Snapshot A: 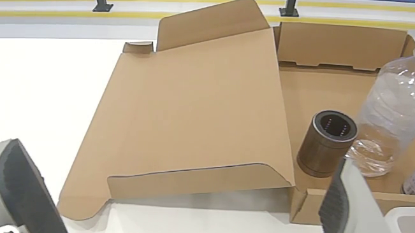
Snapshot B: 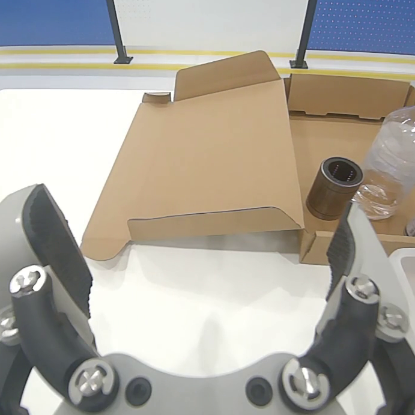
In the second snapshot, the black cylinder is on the right.
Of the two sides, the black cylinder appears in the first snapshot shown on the right.
